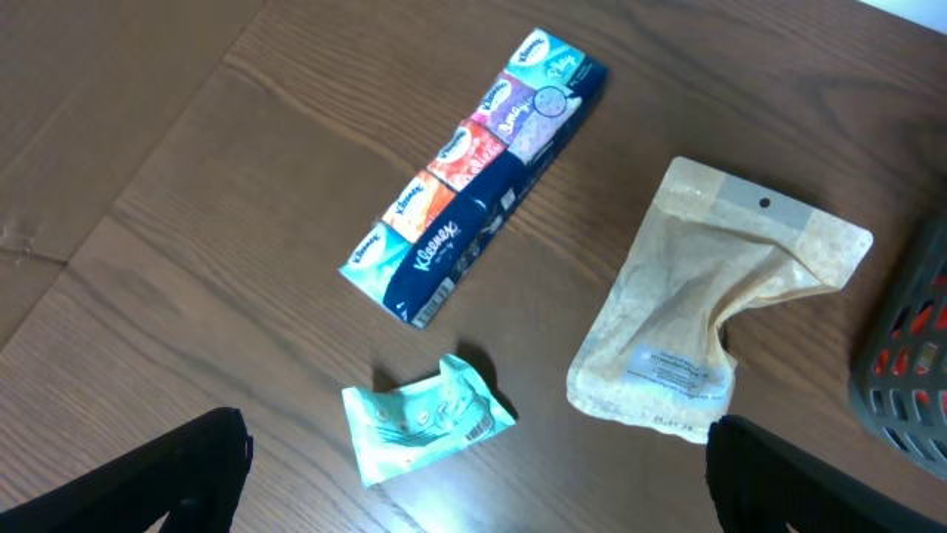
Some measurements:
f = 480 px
With pixel columns counted from the left edge, is the beige pouch's column minus the centre column negative or positive? -> positive
The beige pouch lands on which side, right or left, if the image is flipped side-to-side? -> left
Which of right or left would make the claim 'the blue tissue pack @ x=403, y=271 isn't on the gripper's ___' the truth, judging by the camera view? -> right
Which side of the teal packet @ x=416, y=422 is its far side from the gripper, left or right, as the camera sees it? -> left
